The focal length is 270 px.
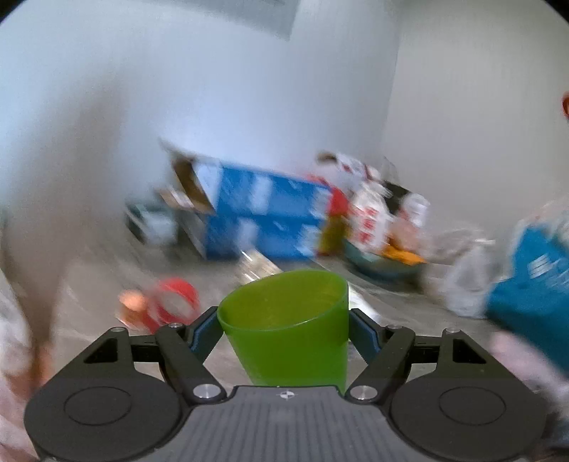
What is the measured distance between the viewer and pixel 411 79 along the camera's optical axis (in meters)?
0.92

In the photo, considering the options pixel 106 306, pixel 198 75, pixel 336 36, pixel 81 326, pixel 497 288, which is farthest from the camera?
pixel 336 36

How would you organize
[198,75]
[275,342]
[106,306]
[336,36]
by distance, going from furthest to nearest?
[336,36] > [198,75] > [106,306] > [275,342]

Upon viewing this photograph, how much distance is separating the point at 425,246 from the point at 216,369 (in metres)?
0.58

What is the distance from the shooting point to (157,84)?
0.53m

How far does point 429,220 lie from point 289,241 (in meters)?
0.37

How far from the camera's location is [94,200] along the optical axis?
0.55m

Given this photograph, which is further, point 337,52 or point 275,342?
point 337,52

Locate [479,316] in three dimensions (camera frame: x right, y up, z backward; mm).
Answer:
(492, -160, -521)

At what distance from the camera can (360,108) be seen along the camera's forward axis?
0.94 meters

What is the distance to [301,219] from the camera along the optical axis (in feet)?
2.08

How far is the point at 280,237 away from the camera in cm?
62.0

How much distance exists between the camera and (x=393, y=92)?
100.7 centimetres

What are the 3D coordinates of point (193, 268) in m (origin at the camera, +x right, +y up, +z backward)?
(-0.173, -0.030, -0.487)

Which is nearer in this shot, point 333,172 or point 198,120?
point 198,120

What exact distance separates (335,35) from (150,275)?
1.01 m

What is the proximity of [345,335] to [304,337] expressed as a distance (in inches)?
1.12

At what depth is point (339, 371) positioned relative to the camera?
0.13 meters

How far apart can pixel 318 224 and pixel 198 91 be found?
493mm

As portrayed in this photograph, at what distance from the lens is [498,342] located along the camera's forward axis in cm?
44.5

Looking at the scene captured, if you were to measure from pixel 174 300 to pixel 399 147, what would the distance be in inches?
42.33

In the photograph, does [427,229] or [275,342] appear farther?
[427,229]

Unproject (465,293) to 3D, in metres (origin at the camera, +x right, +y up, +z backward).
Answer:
(0.433, -0.096, -0.523)
